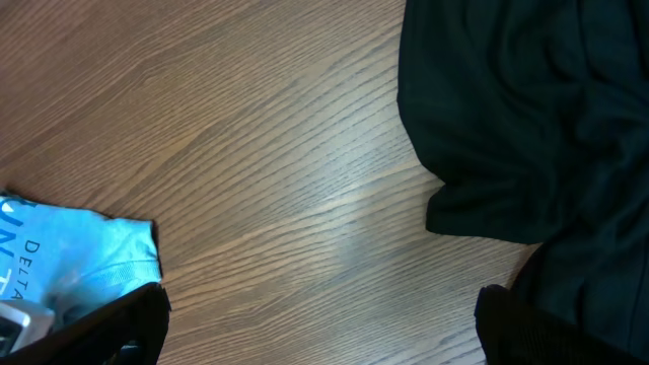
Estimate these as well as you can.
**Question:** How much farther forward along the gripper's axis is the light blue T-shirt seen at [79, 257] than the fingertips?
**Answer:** 9.5 inches or so.

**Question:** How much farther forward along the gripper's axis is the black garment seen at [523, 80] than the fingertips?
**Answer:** 8.3 inches or so.

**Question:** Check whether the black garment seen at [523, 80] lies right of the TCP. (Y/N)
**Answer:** Y

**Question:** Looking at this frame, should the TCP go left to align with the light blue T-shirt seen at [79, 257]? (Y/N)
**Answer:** Y

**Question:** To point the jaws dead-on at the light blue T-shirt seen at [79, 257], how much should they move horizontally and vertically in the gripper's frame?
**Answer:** The gripper should go 11.4 inches to the left and 6.8 inches down.

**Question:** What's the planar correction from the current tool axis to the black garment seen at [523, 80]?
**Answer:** Aligning the claw with the black garment seen at [523, 80] in the tool frame takes 6.6 inches to the right and 1.4 inches up.

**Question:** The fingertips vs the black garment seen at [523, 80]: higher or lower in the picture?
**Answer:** In the picture, the fingertips appear lower than the black garment seen at [523, 80].

